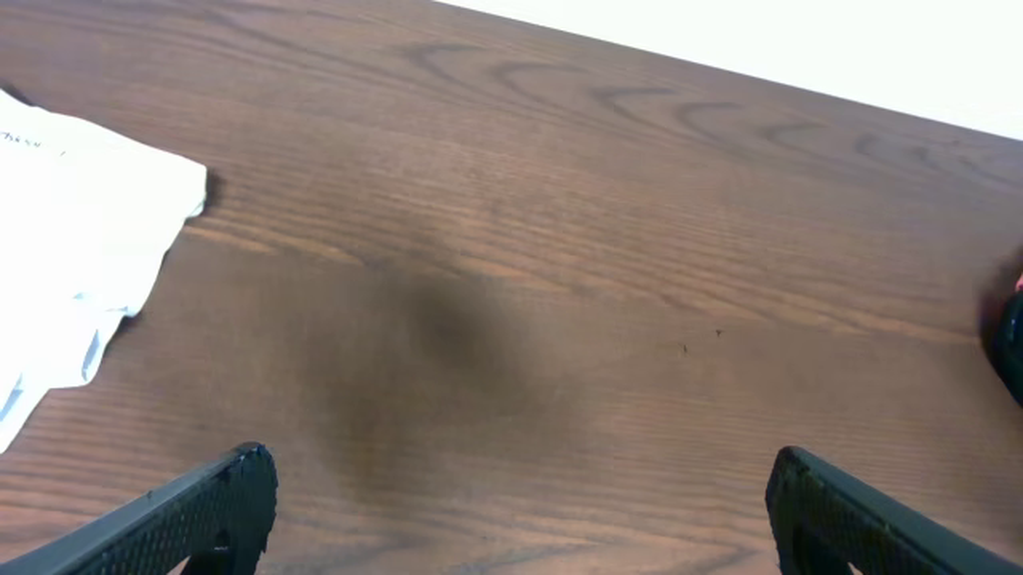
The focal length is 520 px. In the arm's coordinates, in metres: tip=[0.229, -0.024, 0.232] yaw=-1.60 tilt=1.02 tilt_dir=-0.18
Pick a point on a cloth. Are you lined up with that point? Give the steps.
Cloth: pixel (101, 194)
Spot straight below the gripper: (411, 562)
Error right in the picture ≈ -0.220 m
Error up in the picture ≈ 0.198 m
Picture right, in the arm's axes = (cos(yaw), sin(yaw)) = (cos(-1.60), sin(-1.60)) = (-0.029, -1.000)
Picture up, in the arm's axes = (-sin(yaw), cos(yaw)) = (1.000, -0.029)
Move = error right × picture right + error up × picture up = -0.220 × (-0.029, -1.000) + 0.198 × (1.000, -0.029) = (0.204, 0.214) m
New position = tip + move = (0.229, -0.024) + (0.204, 0.214) = (0.433, 0.190) m
Length of the move = √(0.204² + 0.214²) = 0.296 m
Lined up (within 0.02 m)? 0.296 ≥ 0.02, so no
